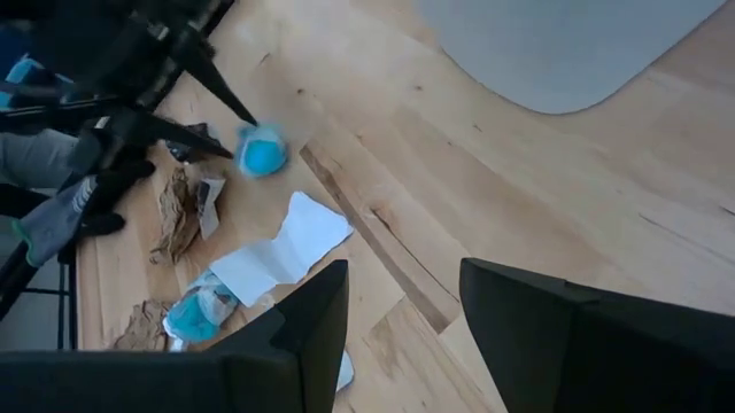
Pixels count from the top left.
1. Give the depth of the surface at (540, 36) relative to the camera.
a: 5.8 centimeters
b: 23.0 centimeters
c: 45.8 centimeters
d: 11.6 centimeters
b
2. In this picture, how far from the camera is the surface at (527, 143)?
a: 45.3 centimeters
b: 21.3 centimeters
b
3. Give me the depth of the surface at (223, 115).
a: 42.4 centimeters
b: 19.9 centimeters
a
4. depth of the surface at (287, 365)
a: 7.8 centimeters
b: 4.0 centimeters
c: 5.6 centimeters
c
